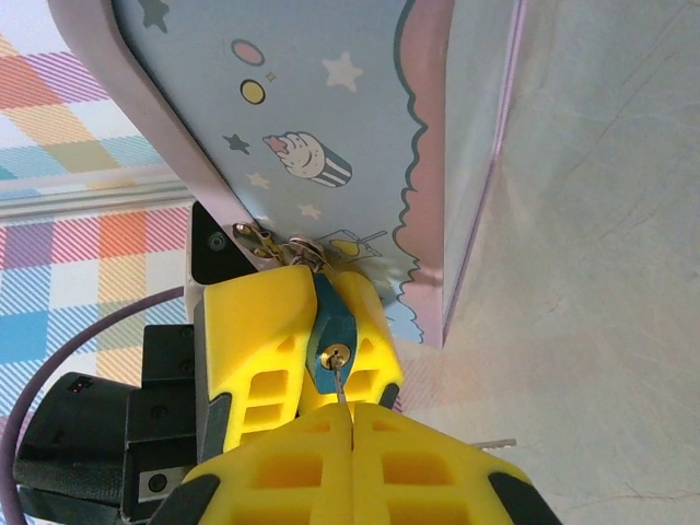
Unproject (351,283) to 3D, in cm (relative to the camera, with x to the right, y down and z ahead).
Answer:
(0.2, 0.6, 12.1)

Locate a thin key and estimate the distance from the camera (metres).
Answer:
(341, 387), 0.116 metres

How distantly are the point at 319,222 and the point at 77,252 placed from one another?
2.834 feet

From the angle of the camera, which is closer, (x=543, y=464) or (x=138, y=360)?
(x=543, y=464)

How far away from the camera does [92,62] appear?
8.3 cm

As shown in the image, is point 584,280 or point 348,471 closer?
point 348,471

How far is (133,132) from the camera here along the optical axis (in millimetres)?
679

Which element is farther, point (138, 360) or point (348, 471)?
point (138, 360)

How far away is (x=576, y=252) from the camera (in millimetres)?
182

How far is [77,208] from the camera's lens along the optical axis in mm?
830

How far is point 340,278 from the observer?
0.122m

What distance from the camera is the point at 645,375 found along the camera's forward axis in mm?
151

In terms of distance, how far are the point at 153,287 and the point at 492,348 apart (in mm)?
689

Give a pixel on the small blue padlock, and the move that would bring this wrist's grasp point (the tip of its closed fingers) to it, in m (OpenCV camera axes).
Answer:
[329,334], offset (-0.005, -0.017, 0.016)

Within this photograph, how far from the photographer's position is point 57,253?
815 mm

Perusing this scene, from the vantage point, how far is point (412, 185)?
9.3 centimetres

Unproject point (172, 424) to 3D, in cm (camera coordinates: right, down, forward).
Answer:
(-6.3, 5.9, 15.6)

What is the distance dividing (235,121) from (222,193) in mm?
30
